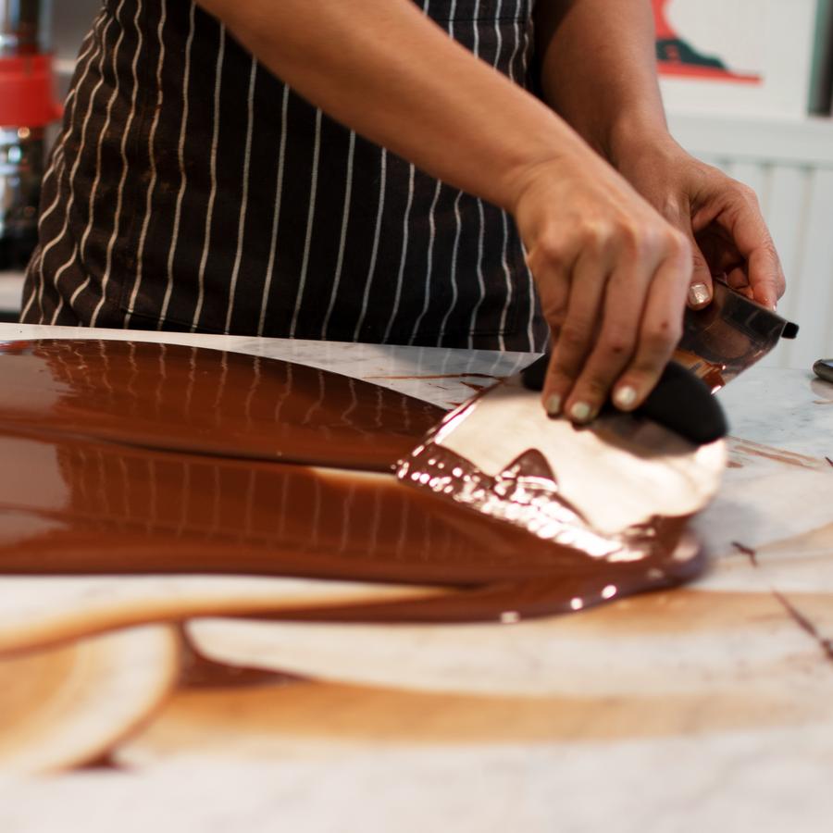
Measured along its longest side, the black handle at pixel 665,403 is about 12.0 centimeters.
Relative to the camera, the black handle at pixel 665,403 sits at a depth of 99.4 centimeters.
